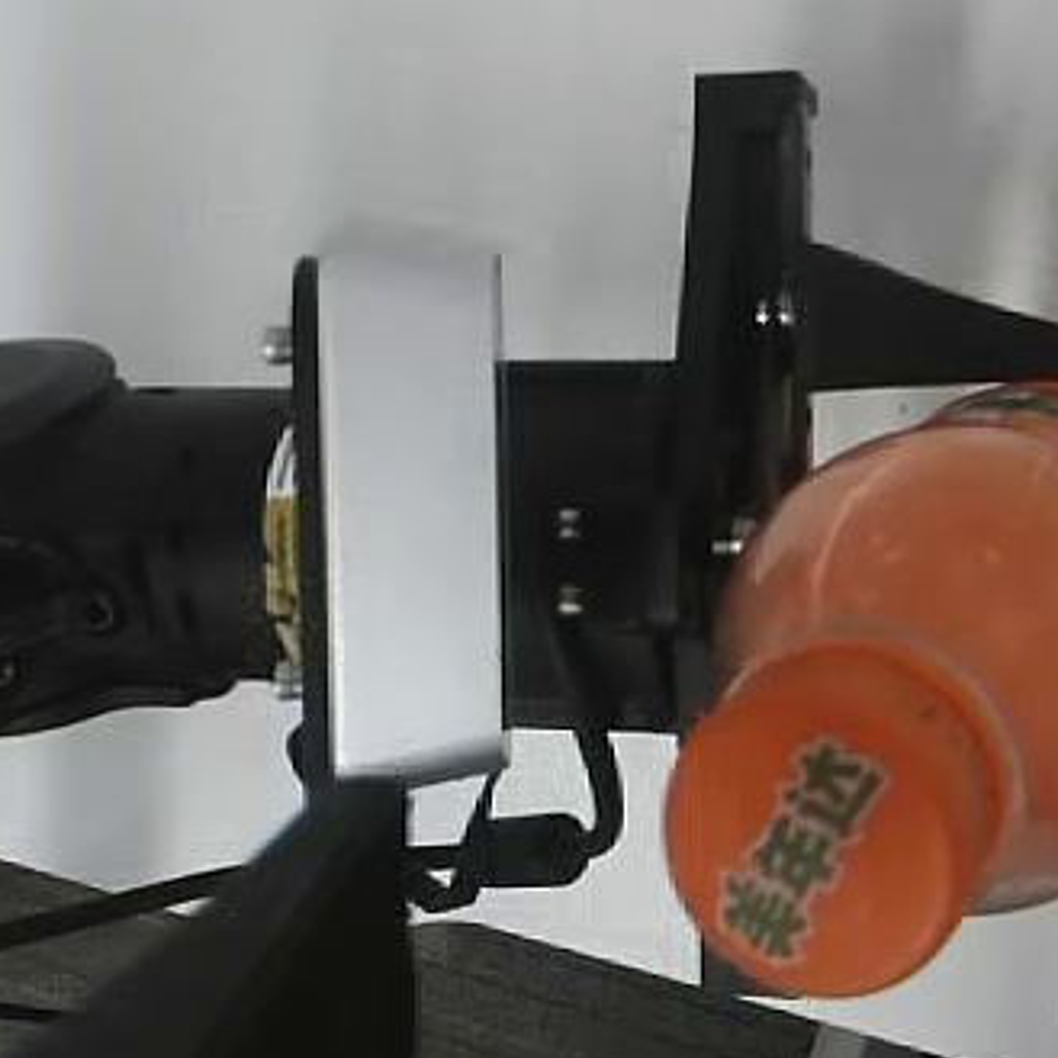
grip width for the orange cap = 29 mm
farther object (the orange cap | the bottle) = the bottle
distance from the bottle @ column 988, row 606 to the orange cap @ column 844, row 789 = 37 mm
